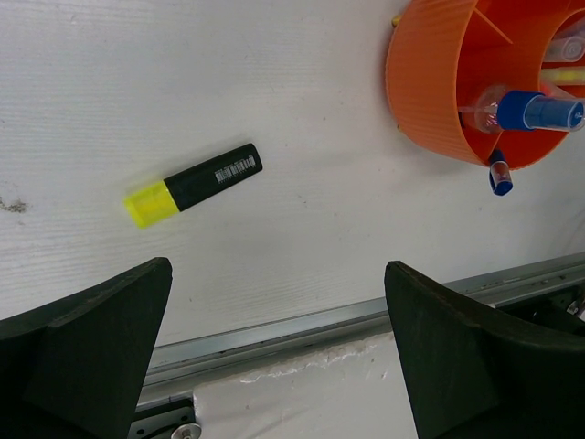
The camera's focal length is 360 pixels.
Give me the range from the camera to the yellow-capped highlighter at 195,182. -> Roughly 26.2 centimeters from the viewpoint.
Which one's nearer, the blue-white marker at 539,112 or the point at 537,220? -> The blue-white marker at 539,112 is the nearer one.
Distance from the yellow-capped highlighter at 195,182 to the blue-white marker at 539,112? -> About 22.5 centimeters apart.
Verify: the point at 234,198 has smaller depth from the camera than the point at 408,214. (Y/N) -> Y
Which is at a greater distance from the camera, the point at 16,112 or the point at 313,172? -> The point at 313,172 is farther.
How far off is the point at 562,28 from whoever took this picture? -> I'd say 23.3 centimeters.
